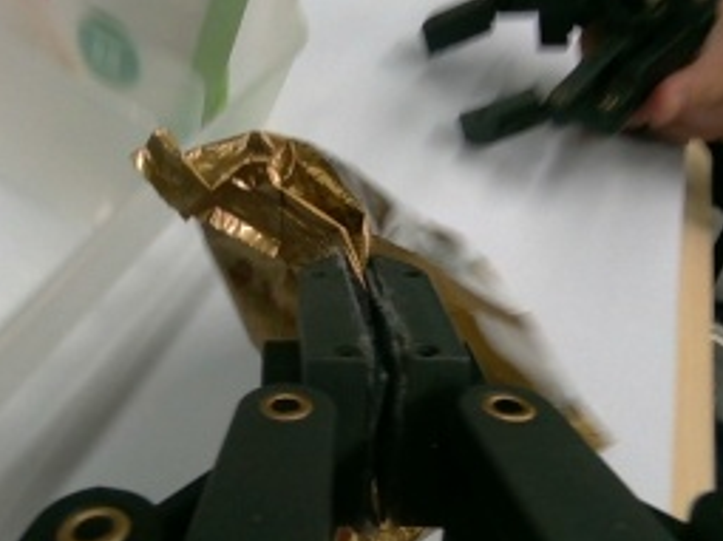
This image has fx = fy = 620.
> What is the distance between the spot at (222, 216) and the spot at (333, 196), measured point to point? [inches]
1.0 in.
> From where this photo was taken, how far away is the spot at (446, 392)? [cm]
8.2 cm.
